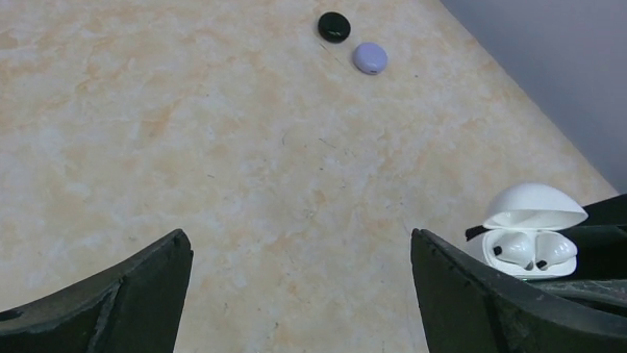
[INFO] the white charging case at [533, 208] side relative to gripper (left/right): right
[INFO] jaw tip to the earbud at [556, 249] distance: 11 cm
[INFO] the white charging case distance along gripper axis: 2 cm
